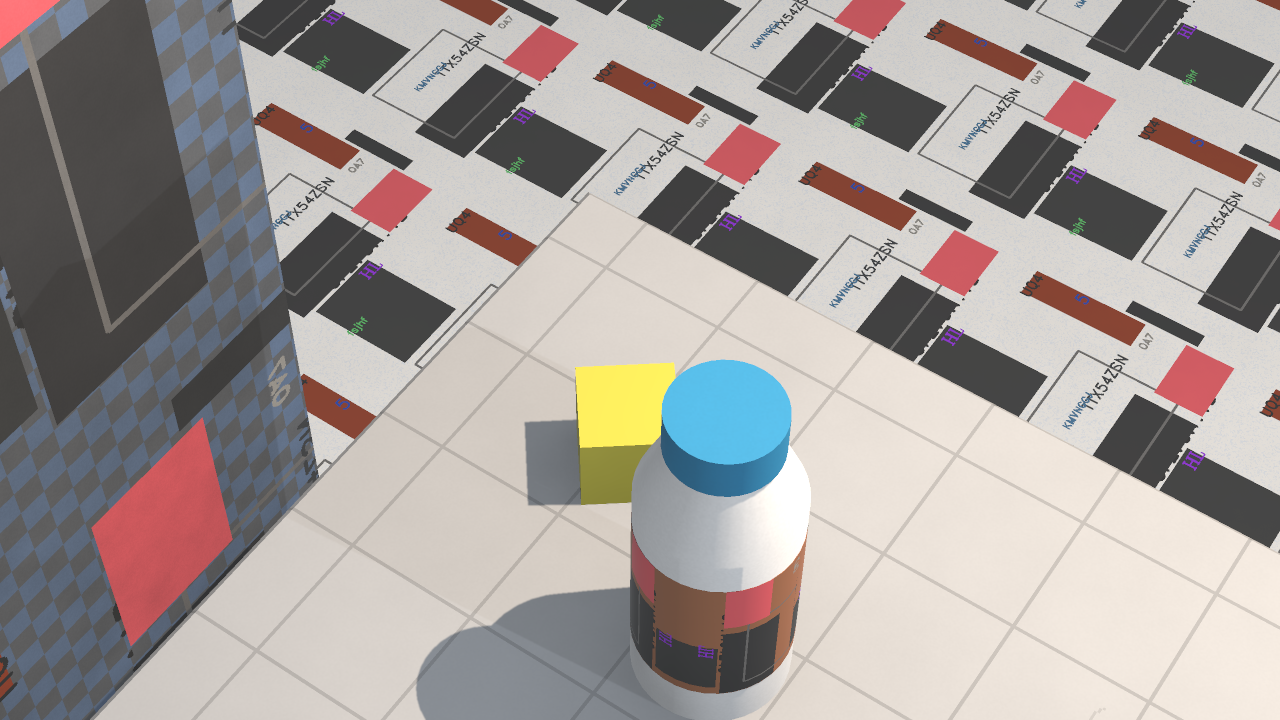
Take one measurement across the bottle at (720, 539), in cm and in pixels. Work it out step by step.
Real span: about 4.2 cm
Endpoints: (631, 538), (805, 541)
Span in pixels = sqrt((805 - 631)^2 + (541 - 538)^2) = 174 px
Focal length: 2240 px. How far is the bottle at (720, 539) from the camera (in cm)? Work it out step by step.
Distance = focal length * real span / span in pixels = 2240 * 4.2 / 174 = 54.1 cm
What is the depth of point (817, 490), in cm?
63.3
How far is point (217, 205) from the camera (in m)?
0.824
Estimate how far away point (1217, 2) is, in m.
2.092
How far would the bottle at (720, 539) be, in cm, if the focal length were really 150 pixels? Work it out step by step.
Distance = focal length * real span / span in pixels = 150 * 4.2 / 174 = 3.6 cm
